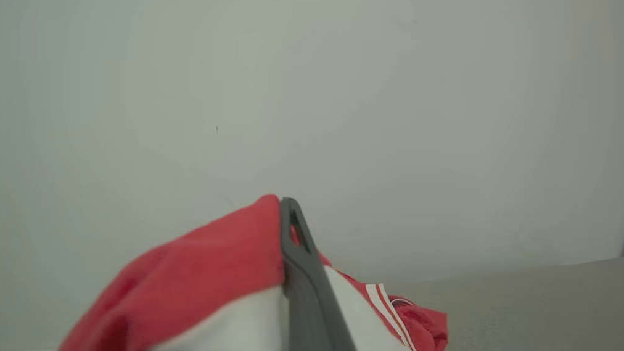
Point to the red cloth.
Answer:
(195,281)

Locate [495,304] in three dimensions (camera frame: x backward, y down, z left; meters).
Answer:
(-0.462, 0.193, -0.274)

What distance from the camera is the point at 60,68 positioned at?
0.517 m

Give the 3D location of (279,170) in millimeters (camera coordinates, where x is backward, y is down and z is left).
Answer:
(-684, -11, 75)

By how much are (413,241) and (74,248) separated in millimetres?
818

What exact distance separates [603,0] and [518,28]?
0.976 ft

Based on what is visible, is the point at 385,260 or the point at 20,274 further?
the point at 385,260

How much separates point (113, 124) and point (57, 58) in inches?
5.91

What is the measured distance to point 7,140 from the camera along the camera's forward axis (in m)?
0.511

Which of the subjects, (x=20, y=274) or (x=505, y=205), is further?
(x=505, y=205)

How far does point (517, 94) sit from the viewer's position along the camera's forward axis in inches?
32.10

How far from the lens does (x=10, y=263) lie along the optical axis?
21.72 inches

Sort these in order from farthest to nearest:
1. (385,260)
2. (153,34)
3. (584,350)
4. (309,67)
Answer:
(385,260), (309,67), (153,34), (584,350)

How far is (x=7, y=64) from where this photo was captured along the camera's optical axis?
1.601 ft

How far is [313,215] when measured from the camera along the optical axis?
731 millimetres

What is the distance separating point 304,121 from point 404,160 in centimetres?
27.4

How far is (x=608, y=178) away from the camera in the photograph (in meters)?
0.999

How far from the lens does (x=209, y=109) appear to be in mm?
613
